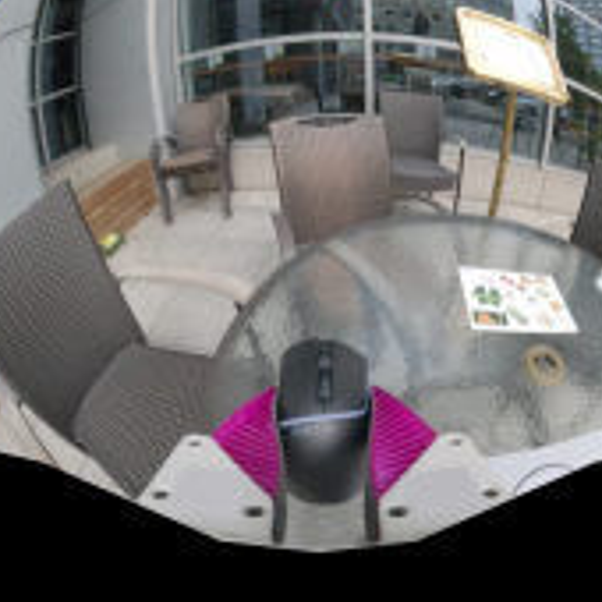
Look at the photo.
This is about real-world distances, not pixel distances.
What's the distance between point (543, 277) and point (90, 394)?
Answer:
1199 millimetres
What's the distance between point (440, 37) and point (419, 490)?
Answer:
2907 millimetres
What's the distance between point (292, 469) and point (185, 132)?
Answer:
2935 millimetres
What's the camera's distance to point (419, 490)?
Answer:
73 millimetres
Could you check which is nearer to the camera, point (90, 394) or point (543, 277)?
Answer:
Point (543, 277)
